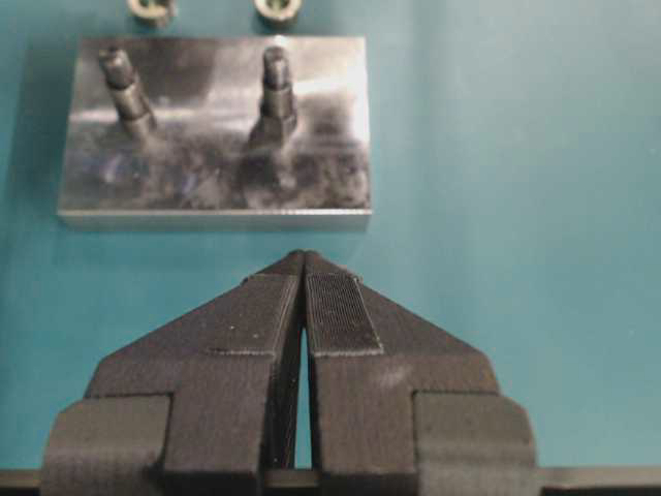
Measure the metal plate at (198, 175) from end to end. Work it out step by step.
True span ≈ 14.5 cm
Edges: (68, 134), (368, 131)
Span in pixels = √((368 − 68)² + (134 − 131)²) = 300 px
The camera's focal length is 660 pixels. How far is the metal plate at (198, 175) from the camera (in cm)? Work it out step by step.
Distance from the camera = focal length × true span ÷ span in pixels = 660 × 14.5 ÷ 300 = 31.9 cm
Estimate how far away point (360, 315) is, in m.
0.104
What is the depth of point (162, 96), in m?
0.324
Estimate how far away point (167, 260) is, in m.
0.318
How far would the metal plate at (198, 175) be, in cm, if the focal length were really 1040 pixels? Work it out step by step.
Distance from the camera = focal length × true span ÷ span in pixels = 1040 × 14.5 ÷ 300 = 50.3 cm
